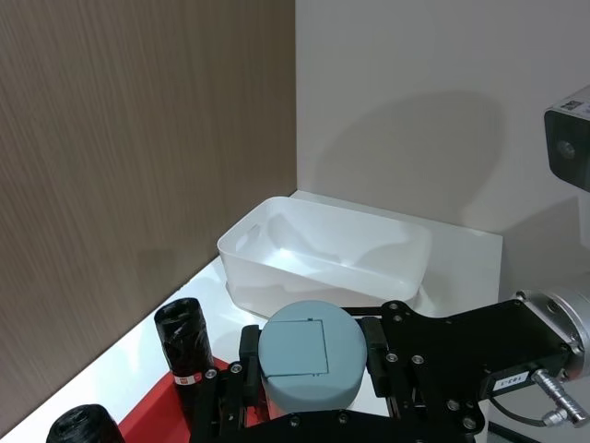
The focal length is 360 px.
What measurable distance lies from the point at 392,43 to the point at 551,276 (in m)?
0.573

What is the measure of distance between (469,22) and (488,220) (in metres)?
0.382

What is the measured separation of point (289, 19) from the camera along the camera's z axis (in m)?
0.744

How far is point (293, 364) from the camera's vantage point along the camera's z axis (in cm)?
16.7

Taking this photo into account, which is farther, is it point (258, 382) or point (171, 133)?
point (171, 133)

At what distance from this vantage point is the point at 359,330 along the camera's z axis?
0.577 feet

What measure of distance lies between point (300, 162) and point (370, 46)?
320 mm

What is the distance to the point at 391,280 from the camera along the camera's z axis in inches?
25.57

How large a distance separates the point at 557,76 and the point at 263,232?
0.564m

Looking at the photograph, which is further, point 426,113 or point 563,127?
point 426,113

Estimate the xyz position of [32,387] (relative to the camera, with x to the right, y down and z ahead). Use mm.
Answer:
(-324, 209, 441)

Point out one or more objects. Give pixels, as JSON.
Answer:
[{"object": "straight-walled white plastic box", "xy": [277, 268]}]

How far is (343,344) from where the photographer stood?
171mm

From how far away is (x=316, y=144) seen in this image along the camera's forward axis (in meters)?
0.876

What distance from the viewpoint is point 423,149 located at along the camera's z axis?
75.6 cm

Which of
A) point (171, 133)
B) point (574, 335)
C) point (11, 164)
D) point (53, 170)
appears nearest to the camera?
point (574, 335)

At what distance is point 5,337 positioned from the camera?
40.0 centimetres

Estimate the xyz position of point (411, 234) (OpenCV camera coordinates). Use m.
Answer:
(0.190, 0.031, 0.601)
